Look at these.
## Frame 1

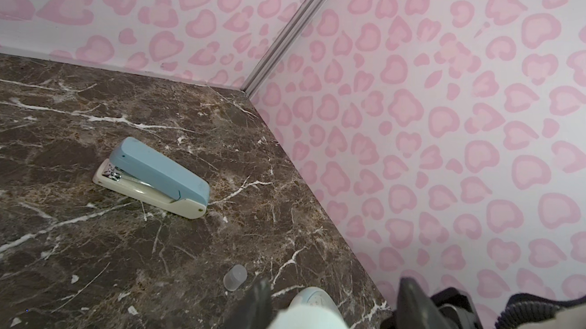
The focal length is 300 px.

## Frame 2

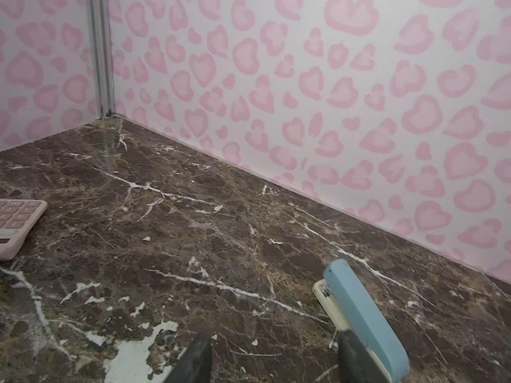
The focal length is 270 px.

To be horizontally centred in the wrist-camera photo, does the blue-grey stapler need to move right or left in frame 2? left
